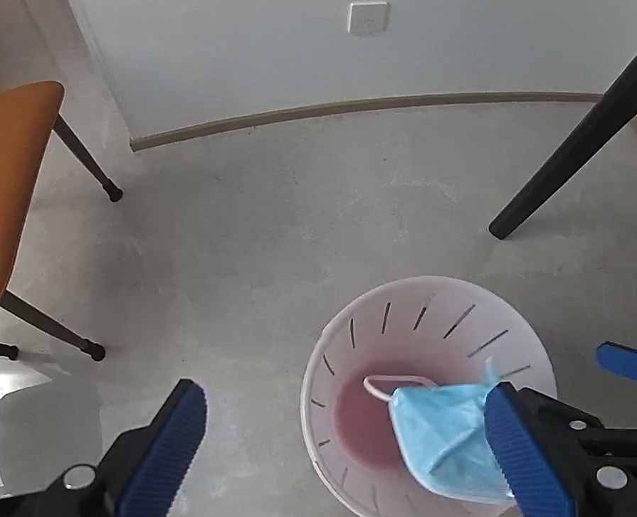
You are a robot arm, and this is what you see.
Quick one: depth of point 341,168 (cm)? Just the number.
112.0
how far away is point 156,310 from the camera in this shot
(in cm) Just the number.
96.5
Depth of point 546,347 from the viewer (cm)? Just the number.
93.9
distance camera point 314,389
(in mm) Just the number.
411
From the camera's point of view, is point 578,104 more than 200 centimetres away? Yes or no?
No.
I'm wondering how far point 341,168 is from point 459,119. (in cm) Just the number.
40.8
